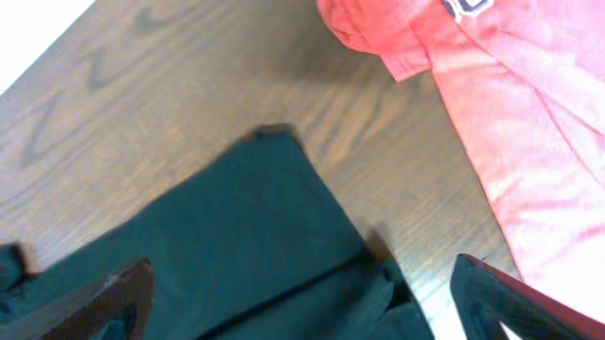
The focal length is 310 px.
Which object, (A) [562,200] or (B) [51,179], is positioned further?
(B) [51,179]

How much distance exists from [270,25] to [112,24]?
0.204 meters

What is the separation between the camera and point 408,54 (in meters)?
0.280

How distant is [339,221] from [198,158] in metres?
0.163

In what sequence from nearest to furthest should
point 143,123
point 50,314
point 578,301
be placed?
point 50,314
point 578,301
point 143,123

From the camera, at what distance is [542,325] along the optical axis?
61 mm

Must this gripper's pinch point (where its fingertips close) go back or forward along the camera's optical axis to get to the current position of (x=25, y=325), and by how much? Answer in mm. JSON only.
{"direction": "back", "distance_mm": 37}

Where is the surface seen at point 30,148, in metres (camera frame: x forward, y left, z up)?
(0.385, 0.341, 0.025)

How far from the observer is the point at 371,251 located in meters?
0.282

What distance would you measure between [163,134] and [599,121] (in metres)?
0.404

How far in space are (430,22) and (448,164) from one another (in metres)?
0.127

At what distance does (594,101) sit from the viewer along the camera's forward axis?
0.243 m

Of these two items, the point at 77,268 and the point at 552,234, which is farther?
the point at 77,268

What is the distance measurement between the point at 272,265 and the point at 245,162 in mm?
107

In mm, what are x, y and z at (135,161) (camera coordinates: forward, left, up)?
(348, 187, 8)

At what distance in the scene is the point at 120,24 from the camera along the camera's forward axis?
0.364 meters

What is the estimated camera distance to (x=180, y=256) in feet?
1.074

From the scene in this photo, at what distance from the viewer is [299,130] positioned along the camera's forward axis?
0.305 m

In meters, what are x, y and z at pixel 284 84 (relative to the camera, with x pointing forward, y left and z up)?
(0.312, 0.016, 0.085)

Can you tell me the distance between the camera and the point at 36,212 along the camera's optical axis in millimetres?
377

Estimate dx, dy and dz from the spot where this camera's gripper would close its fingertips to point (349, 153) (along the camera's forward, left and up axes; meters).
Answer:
(0.197, -0.047, 0.049)

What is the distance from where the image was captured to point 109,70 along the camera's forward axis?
0.364 metres

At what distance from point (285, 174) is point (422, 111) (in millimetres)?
140

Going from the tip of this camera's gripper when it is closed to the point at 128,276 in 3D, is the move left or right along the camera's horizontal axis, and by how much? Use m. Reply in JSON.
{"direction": "left", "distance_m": 0.046}

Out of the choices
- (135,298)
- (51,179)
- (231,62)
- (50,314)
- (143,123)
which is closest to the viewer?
(50,314)

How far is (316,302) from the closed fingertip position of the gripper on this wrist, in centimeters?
21.7

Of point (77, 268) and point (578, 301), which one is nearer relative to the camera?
point (578, 301)
